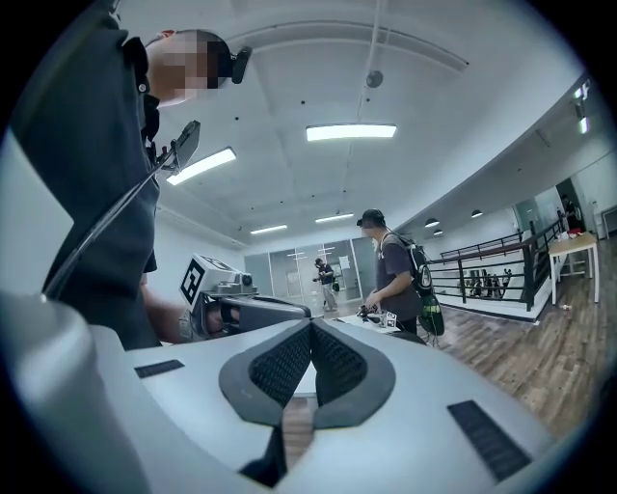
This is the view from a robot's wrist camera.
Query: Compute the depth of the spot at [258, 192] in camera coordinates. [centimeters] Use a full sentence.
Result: Relative to the camera, the spot at [258, 192] sits at a depth of 391.3 cm.
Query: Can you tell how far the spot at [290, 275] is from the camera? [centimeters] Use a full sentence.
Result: The spot at [290, 275] lies at roughly 540.6 cm from the camera.
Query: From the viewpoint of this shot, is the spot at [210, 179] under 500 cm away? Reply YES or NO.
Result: YES
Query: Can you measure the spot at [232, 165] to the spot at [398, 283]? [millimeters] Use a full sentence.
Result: distance from the spot at [232, 165] to the spot at [398, 283] is roughly 3586 mm
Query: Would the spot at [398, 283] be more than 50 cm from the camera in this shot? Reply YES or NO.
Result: YES
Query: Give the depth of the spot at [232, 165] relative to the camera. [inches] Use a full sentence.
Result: Along the camera's viewing axis, the spot at [232, 165] is 107.4 in out.
